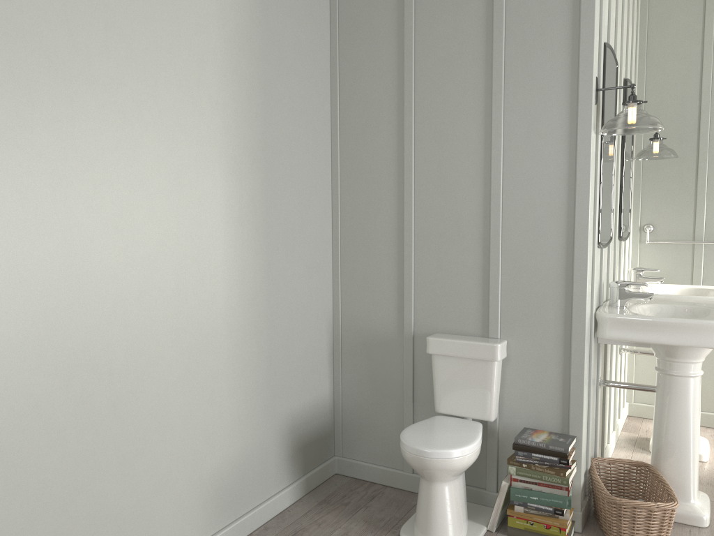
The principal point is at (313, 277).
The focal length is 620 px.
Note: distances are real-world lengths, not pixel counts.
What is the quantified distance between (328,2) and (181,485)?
2256mm

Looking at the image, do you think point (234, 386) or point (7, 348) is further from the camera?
point (234, 386)

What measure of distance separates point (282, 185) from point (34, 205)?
1191mm

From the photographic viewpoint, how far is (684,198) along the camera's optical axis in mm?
3763

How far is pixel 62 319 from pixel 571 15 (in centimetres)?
217

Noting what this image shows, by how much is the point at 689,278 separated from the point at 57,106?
369cm

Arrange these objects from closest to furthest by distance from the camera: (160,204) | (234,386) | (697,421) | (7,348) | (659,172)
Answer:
(7,348), (160,204), (234,386), (697,421), (659,172)

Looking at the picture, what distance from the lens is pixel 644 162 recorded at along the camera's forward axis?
3.86 metres

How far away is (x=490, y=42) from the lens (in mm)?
2580

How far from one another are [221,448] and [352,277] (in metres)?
1.07

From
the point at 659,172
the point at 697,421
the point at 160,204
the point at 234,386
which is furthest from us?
the point at 659,172

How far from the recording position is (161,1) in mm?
2062

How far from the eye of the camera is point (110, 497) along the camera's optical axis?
197 centimetres

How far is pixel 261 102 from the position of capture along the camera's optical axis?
8.35 feet

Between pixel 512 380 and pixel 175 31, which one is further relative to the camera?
pixel 512 380

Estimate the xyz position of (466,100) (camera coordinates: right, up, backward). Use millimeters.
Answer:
(660, 761, -2655)

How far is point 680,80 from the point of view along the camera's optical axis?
12.2 ft

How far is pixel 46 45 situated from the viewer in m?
1.71

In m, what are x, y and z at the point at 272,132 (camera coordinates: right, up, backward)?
(-0.18, 0.61, -2.61)

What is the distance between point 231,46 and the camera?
237cm

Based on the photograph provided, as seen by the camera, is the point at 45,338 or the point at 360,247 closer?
the point at 45,338

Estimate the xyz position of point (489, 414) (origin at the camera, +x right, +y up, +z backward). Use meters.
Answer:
(0.75, -0.58, -2.61)

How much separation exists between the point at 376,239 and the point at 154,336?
126 centimetres
